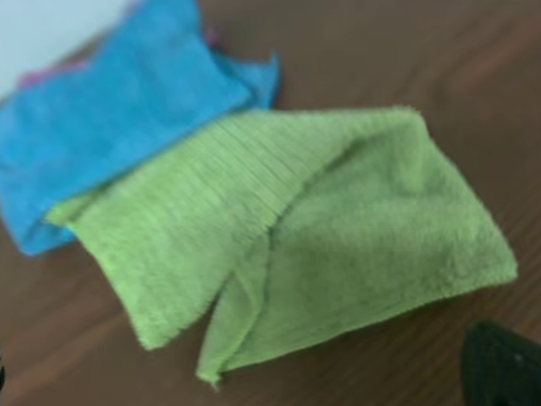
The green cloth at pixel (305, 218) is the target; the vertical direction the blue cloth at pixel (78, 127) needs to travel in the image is down.
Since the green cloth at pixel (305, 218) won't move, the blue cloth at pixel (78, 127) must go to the right in the image to meet it.
